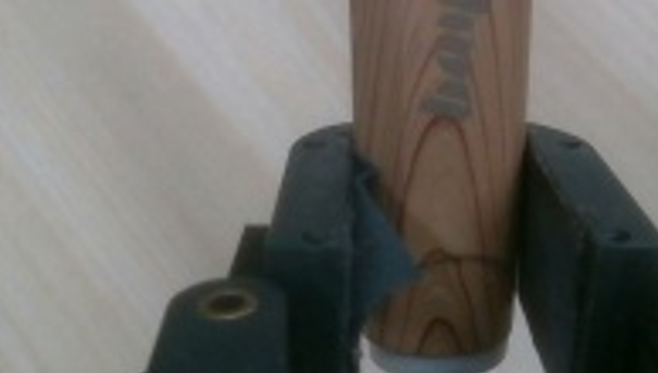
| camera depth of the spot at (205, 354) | 6.5 centimetres |
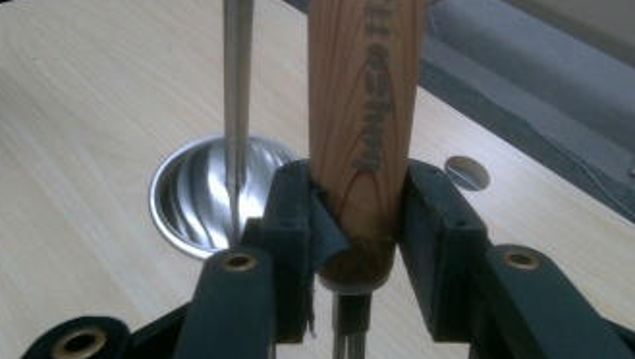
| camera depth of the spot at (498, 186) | 43.9 centimetres |
